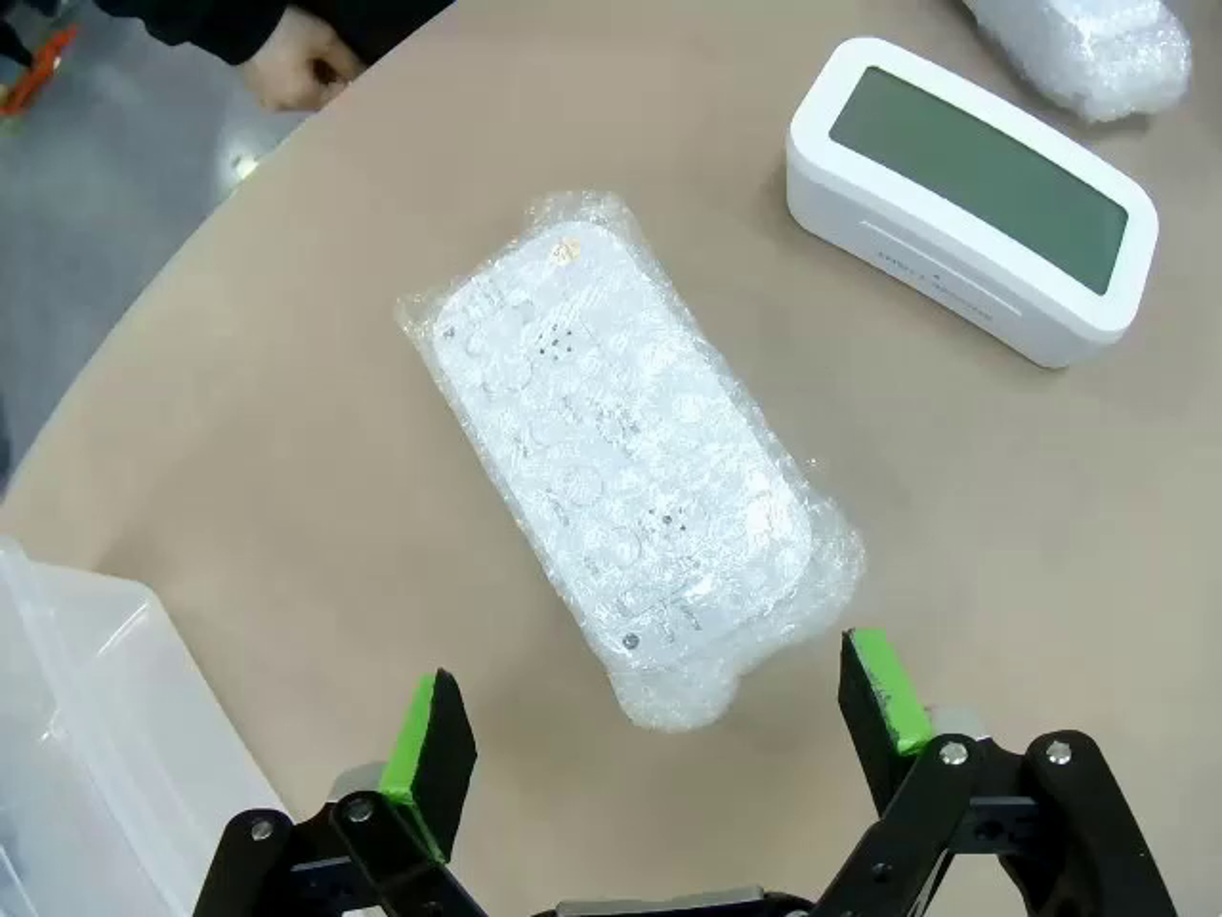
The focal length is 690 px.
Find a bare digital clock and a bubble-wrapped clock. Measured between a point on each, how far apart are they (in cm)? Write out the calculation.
Bare digital clock: pixel (972, 190), depth ≈ 19.5 cm
Bubble-wrapped clock: pixel (623, 461), depth ≈ 19.8 cm
Offset in the image plane ≈ 14.7 cm
Depth offset = 19.8 - 19.5 = 0.3 cm
Total distance = √(offset in the image plane² + depth offset²) = √(14.7² + 0.3²) = 14.7 cm
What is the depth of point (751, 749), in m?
0.232
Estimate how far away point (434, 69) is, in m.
0.291
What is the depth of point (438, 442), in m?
0.267
